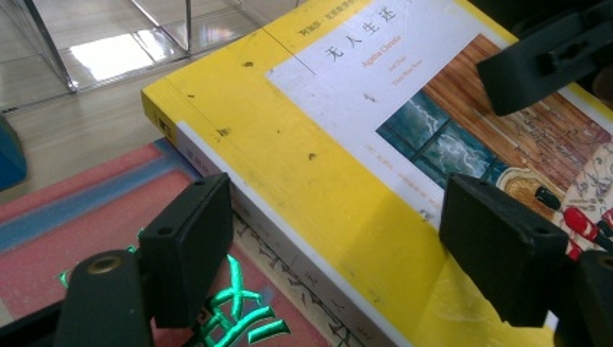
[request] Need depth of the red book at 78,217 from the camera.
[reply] The camera is 9.2 cm from the red book at 78,217.
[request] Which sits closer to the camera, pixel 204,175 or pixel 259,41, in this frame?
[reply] That would be pixel 204,175.
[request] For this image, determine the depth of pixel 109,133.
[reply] Somewhere near 17.9 cm.
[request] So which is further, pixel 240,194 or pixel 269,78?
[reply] Looks like pixel 269,78.
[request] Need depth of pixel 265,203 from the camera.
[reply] I'd estimate 8.7 cm.
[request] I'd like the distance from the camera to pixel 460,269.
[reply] It's roughly 9.0 cm from the lens.
